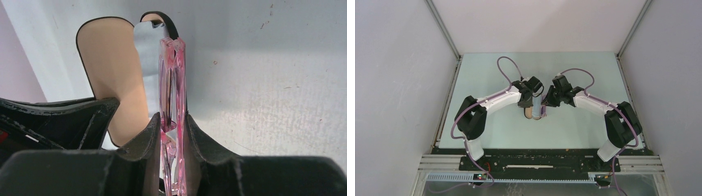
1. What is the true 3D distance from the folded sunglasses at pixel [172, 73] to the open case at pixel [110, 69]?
roughly 9.2 centimetres
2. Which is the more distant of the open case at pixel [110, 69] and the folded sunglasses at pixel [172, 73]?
the open case
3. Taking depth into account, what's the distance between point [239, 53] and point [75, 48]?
roughly 31.5 centimetres
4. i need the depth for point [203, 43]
roughly 19.3 centimetres
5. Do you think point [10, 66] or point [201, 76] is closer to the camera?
point [201, 76]
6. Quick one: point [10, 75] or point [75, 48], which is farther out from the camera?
point [10, 75]
